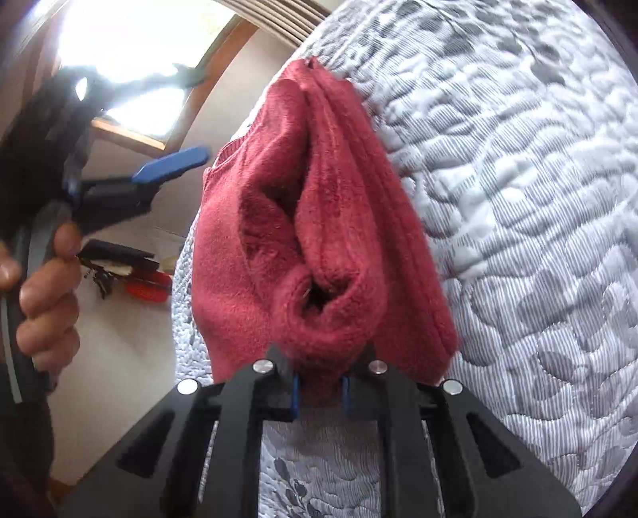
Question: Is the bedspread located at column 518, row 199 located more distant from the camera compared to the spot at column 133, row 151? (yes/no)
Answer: No.

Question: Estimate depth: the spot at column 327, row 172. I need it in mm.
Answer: 100 mm.

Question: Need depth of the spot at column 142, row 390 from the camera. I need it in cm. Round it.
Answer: 150 cm.

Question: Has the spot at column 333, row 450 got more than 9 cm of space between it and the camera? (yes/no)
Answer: Yes.

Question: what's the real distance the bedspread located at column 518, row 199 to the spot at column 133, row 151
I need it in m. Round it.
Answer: 2.43 m.

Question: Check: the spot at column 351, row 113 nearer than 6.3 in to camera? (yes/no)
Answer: Yes.

